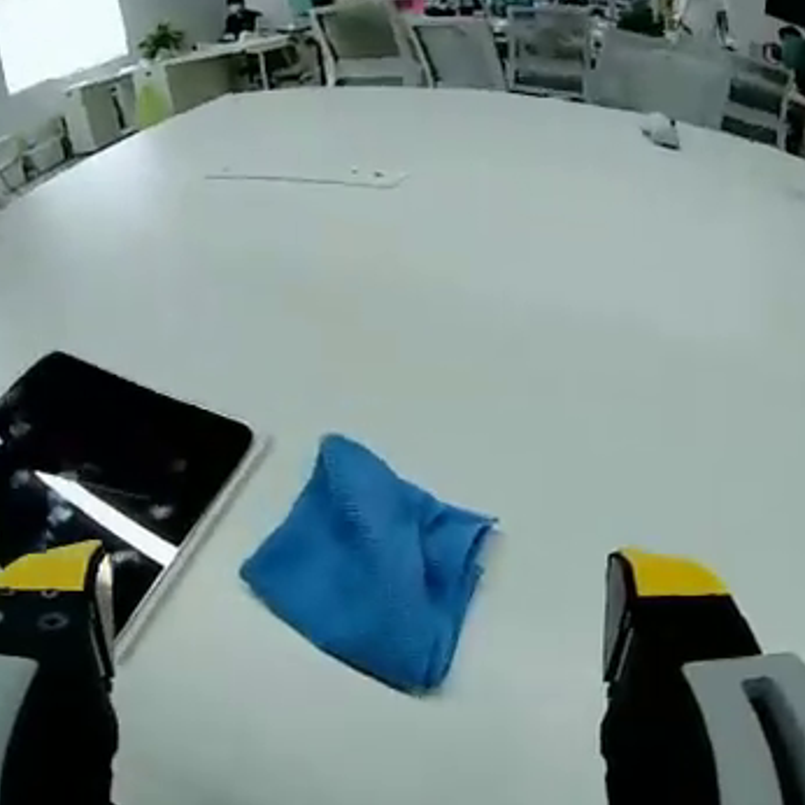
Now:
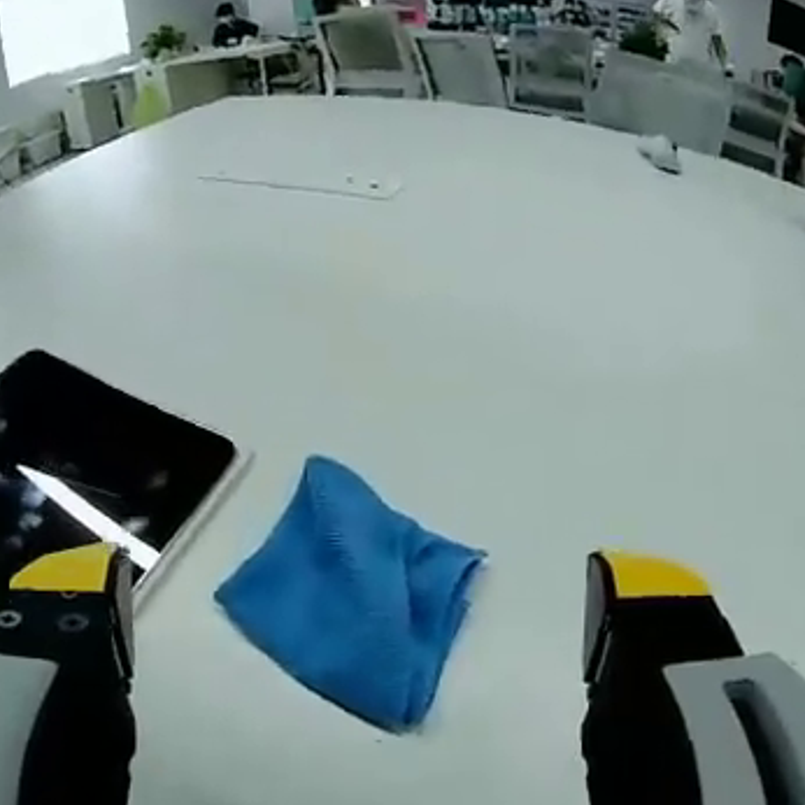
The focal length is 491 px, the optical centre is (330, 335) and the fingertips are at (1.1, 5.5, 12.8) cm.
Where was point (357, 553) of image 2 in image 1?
[373, 524]
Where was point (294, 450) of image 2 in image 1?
[309, 431]
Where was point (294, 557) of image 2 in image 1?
[313, 531]
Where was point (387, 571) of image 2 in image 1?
[402, 539]
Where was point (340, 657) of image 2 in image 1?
[361, 624]
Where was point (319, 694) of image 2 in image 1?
[342, 661]
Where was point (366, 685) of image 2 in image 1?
[386, 650]
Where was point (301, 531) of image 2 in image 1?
[319, 506]
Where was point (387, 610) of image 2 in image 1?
[403, 578]
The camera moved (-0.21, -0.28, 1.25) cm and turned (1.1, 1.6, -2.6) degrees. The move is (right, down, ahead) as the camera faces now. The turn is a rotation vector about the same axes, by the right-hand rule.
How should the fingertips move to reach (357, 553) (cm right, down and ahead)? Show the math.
In image 1: (373, 524)
Lens distortion: too large to triangulate
Estimated depth ≈ 18.9 cm
Right of the camera ≈ 1.1 cm
Down from the camera ≈ 9.0 cm
From the fingertips = (right, down, depth) − fingertips = (1.1, 9.0, 18.9) − (1.1, 5.5, 12.8) = (0.0, 3.5, 6.1) cm
Would closing now pinch that exact spot? no
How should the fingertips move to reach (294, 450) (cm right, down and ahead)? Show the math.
In image 1: (309, 431)
Lens distortion: small
With the camera's turn undone = (309, 431) rotated by (-1.1, -1.6, 2.6) degrees = (291, 440)
Parallax in y = 440 − 450 = -10 px
Pixels from centre = 440 − 335 = 105 px
Depth = (focal length × move down − pixels from centre × move ahead) / parallax = (491 × (-0.28) − 105 × 1.25) / (-10) = (-137.48 − 131.25) / (-10) = -268.73 / (-10) = 26.9 cm
Right of the camera = (x − centre x) × depth / focal length = (294 − 330) × 26.9 / 491 = -2.0 cm
Down from the camera = (y − centre y) × depth / focal length = (450 − 335) × 26.9 / 491 = 6.3 cm
From the fingertips = (right, down, depth) − fingertips = (-2.0, 6.3, 26.9) − (1.1, 5.5, 12.8) = (-3.1, 0.8, 14.1) cm
Would closing now pinch that exact spot? no
